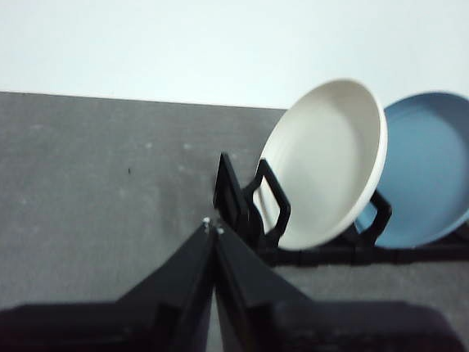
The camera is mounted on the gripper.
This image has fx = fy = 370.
Is the light blue plate at pixel (424, 182) sitting left or right of the fingertips? Answer: right
